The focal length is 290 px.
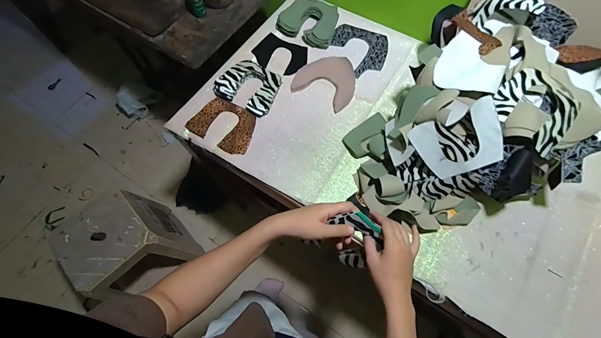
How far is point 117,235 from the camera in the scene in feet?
3.131

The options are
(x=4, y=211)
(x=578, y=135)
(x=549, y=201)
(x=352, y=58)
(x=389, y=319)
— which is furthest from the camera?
(x=4, y=211)

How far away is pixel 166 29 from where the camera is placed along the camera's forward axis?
2.839ft

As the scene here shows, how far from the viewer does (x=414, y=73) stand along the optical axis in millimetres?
618

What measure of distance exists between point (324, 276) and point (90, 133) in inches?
58.83

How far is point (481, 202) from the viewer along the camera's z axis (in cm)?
62.4

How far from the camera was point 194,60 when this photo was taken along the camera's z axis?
834 millimetres

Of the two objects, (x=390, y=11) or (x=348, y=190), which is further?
(x=390, y=11)

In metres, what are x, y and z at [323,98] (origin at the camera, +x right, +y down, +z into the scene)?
(0.062, -0.186, 0.757)

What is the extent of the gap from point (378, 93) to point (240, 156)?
0.392 m

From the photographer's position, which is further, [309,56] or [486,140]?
[309,56]

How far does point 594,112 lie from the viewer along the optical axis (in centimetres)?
51.1

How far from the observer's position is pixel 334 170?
0.683 m

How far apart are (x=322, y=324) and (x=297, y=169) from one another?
0.836 metres

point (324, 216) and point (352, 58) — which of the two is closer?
point (324, 216)

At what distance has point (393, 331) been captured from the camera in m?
0.385

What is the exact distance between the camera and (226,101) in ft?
2.483

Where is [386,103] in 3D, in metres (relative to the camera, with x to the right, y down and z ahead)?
(0.223, -0.170, 0.740)

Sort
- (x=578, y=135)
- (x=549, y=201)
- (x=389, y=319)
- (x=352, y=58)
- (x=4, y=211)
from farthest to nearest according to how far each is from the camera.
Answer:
(x=4, y=211), (x=352, y=58), (x=549, y=201), (x=578, y=135), (x=389, y=319)

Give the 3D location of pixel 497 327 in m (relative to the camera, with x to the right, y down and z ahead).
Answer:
(0.368, 0.296, 0.537)

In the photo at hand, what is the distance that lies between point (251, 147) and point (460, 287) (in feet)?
1.782

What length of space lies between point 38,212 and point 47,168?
25.2 centimetres

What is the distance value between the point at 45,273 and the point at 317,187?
4.447ft
